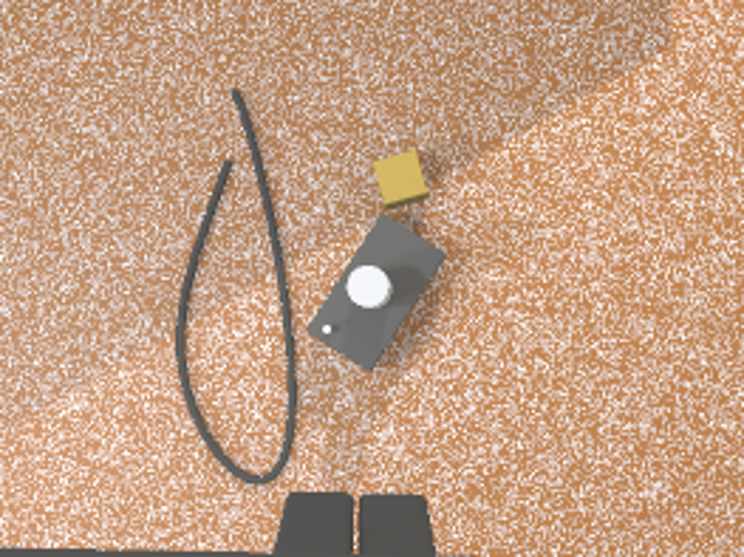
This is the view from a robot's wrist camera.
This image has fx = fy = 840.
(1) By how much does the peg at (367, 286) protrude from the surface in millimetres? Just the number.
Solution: 43
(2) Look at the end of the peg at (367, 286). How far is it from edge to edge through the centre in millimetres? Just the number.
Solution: 24
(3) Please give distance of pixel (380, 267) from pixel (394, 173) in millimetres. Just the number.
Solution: 61
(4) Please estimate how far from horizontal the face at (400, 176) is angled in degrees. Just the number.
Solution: 0
